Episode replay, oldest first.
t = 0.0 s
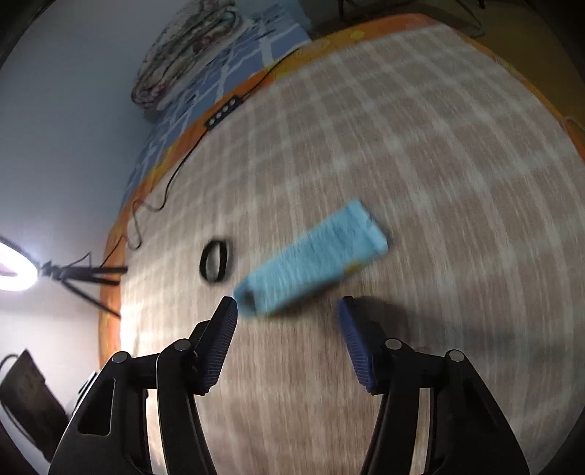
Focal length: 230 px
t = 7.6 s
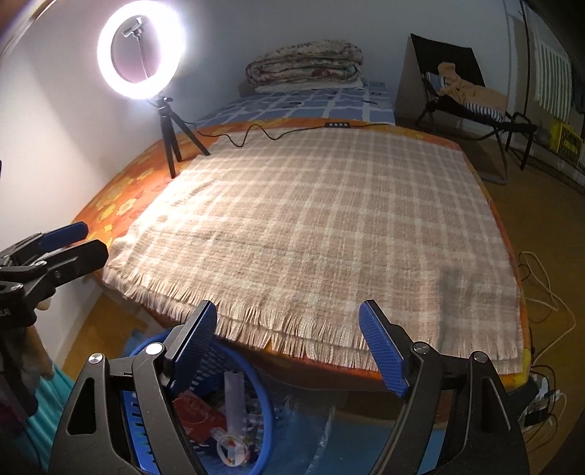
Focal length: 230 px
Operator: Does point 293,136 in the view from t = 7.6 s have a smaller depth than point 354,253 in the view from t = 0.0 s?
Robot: No.
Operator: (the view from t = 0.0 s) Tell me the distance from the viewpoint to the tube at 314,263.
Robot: 13.3 centimeters.
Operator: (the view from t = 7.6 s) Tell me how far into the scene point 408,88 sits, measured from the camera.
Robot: 129.0 centimeters.
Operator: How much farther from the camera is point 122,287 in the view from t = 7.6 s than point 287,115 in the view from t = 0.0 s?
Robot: 8.3 centimeters.
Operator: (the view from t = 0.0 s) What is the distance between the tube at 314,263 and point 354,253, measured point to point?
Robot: 2.5 centimeters.
